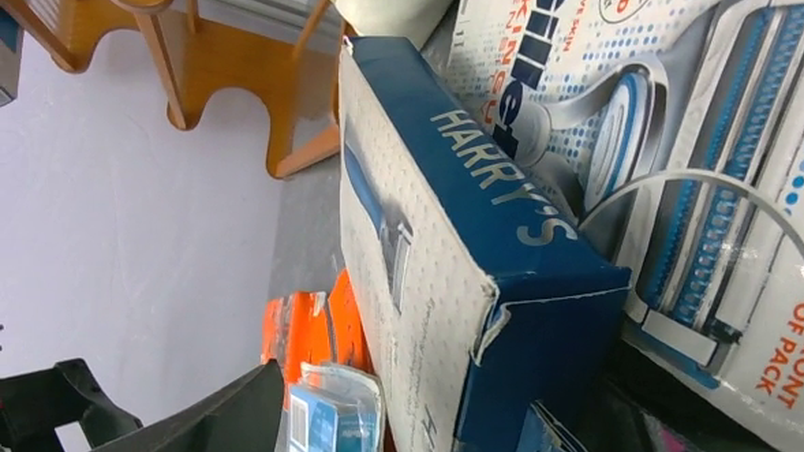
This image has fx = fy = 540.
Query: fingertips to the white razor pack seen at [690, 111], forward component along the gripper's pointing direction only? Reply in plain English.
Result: Measured along the approach axis, the fingertips are short of the white razor pack seen at [690, 111] by 0.8 in.
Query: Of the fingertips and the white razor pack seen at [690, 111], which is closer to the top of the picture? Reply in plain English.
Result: The white razor pack seen at [690, 111] is nearer the top of the picture than the fingertips.
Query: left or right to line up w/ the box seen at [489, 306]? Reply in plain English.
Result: In the photo, the box seen at [489, 306] is found to the right of the gripper.
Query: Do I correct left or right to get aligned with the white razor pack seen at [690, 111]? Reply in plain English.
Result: In this image, the white razor pack seen at [690, 111] sits on the gripper's right.
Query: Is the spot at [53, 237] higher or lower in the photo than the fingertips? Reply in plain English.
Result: The spot at [53, 237] is higher in the photo.
